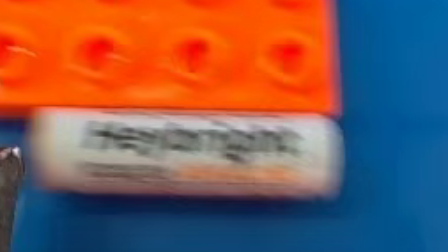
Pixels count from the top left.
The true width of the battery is 0.014 m.
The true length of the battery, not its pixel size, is 0.054 m.
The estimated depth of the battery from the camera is 0.119 m.
